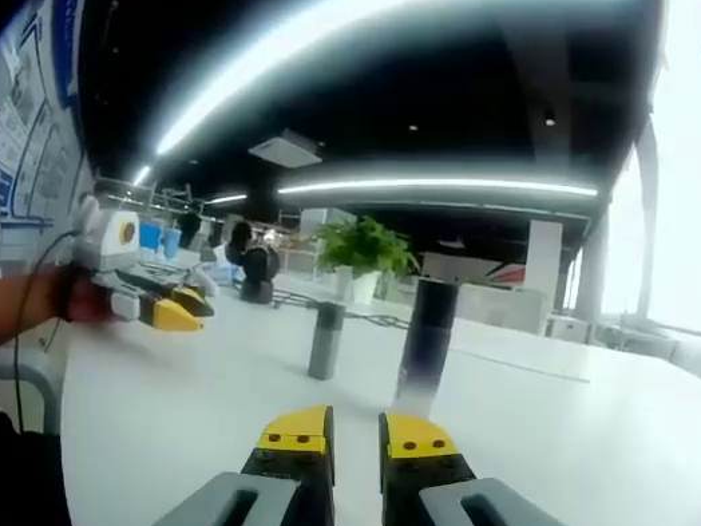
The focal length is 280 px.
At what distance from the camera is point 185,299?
0.27 metres

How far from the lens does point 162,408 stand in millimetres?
152

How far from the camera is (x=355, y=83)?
7.893 ft

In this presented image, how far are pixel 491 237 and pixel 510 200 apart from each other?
41.59 inches

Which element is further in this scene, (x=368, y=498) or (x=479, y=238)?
(x=479, y=238)

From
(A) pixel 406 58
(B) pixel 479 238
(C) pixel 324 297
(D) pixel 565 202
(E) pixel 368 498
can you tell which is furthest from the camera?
(B) pixel 479 238

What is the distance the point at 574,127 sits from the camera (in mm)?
1915

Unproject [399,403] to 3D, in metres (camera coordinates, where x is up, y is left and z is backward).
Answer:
(-0.118, -0.040, -0.216)

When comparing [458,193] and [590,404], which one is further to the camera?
[458,193]

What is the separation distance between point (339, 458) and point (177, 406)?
124mm

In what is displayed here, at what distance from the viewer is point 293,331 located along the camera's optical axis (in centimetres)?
46.9

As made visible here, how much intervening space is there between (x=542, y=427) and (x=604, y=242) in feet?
13.45

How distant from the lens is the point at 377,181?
4212 millimetres

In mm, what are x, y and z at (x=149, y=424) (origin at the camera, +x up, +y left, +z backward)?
(-103, 134, -128)

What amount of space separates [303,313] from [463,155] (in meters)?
3.34

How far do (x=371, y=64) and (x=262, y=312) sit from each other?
96.64 inches

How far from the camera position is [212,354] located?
0.935 ft

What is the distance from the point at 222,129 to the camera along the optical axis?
349.1 centimetres

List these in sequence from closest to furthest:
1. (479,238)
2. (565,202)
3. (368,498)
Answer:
(368,498) < (565,202) < (479,238)

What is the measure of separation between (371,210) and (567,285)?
3.85 m

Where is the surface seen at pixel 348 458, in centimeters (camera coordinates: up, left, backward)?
(-12.7, 0.3, -15.4)

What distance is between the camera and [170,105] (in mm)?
2785

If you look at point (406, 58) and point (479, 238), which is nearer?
point (406, 58)
